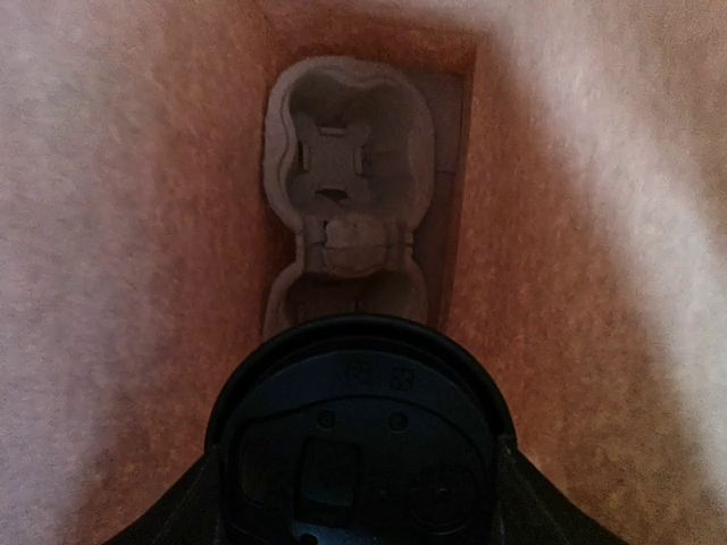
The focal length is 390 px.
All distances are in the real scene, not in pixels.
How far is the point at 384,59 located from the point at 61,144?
0.641ft

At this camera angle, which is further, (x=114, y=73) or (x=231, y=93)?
(x=231, y=93)

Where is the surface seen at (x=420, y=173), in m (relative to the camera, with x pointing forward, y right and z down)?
(0.227, 0.040, -0.057)

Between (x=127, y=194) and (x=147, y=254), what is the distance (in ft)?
0.06

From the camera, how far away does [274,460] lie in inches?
2.95

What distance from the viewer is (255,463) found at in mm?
74

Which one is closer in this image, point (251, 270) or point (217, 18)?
point (217, 18)

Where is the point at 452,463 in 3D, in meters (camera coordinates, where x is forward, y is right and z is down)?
(0.072, 0.020, 0.040)

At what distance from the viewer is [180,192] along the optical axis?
11.6 centimetres

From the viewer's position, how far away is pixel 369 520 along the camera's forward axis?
7.0 centimetres

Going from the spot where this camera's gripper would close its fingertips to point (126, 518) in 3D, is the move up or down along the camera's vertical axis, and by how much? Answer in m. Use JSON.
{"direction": "down", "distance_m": 0.018}

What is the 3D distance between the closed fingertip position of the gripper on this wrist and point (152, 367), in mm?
67

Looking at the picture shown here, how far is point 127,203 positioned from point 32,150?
33mm

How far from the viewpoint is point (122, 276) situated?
0.300 ft

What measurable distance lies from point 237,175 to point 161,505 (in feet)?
0.43

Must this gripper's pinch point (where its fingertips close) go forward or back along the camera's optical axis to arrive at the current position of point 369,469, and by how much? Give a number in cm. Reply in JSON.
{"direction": "back", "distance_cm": 1.9}

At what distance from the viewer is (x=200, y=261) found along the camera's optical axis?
131 millimetres

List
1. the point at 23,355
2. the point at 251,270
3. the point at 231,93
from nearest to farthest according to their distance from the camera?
1. the point at 23,355
2. the point at 231,93
3. the point at 251,270

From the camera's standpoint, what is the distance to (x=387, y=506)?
0.07 metres

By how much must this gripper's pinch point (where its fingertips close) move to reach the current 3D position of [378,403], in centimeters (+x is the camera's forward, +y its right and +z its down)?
(-1.5, 0.4, -2.4)

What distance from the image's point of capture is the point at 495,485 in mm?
71

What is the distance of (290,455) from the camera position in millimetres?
75

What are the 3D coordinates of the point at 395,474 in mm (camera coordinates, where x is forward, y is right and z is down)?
(73, 9, 42)

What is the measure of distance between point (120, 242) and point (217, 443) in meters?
0.06

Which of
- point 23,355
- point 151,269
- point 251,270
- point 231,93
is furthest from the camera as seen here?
point 251,270

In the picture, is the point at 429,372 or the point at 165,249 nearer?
the point at 429,372

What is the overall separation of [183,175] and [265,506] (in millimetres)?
100
